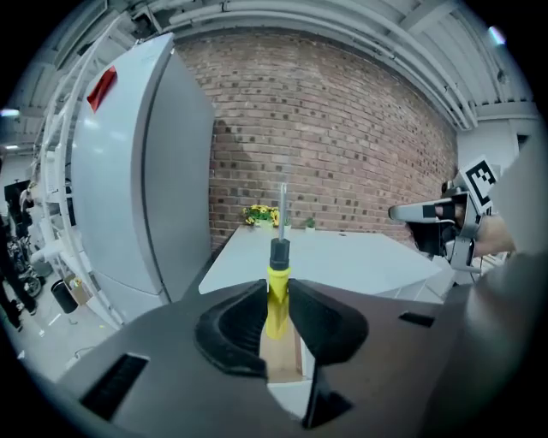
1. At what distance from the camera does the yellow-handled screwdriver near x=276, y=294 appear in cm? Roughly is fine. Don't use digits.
ten centimetres
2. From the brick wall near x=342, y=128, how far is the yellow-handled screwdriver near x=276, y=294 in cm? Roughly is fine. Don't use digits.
one hundred five centimetres
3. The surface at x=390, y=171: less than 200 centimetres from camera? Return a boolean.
true
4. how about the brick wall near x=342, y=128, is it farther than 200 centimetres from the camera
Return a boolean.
false
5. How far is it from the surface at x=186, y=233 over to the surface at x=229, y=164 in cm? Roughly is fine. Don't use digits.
forty-nine centimetres
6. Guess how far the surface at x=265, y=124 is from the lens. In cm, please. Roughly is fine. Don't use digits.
seventy-one centimetres
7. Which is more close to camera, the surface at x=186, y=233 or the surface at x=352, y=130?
the surface at x=186, y=233
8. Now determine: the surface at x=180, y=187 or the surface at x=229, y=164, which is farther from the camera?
the surface at x=229, y=164
